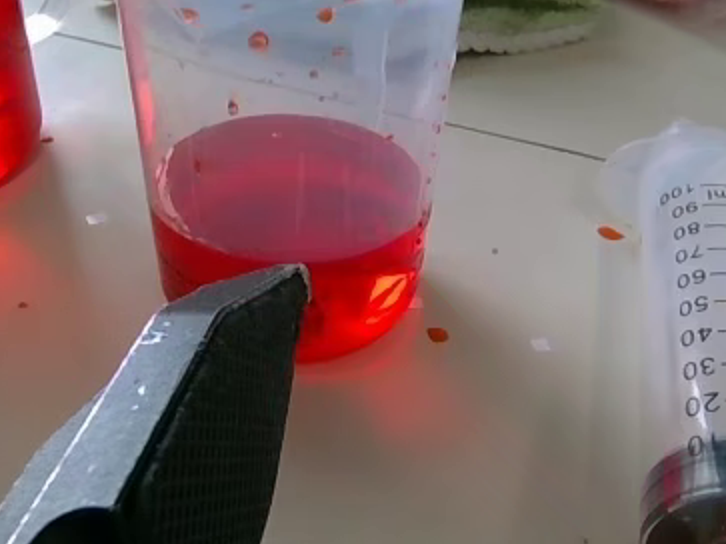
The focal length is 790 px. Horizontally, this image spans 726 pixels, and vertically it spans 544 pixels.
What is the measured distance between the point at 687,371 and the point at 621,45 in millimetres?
246

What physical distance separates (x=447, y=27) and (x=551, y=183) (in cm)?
11.2

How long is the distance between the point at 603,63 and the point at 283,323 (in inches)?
11.55

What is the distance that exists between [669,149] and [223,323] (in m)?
0.196

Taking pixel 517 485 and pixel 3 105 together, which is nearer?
pixel 517 485

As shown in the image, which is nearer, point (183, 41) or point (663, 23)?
point (183, 41)

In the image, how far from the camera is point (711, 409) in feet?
0.478

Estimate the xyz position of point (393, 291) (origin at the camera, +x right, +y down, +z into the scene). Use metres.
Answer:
(0.008, 0.005, 0.191)

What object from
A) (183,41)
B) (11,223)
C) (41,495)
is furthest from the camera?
(11,223)

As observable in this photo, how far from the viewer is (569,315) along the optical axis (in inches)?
8.28

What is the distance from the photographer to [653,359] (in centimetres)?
17.2

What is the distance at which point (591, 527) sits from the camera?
0.160 m

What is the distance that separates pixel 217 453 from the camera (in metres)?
0.073

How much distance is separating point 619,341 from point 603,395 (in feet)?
0.070

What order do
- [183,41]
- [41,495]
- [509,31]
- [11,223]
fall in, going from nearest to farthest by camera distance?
[41,495]
[183,41]
[11,223]
[509,31]

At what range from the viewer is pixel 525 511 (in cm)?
16.2

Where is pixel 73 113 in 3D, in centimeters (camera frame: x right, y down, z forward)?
(-9.5, -5.2, 26.9)

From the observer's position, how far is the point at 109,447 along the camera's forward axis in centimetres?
6.5

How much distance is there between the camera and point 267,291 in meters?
0.088

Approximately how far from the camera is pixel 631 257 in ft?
0.765

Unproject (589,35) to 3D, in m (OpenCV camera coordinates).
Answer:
(0.107, -0.113, 0.363)

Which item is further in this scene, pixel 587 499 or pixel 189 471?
pixel 587 499
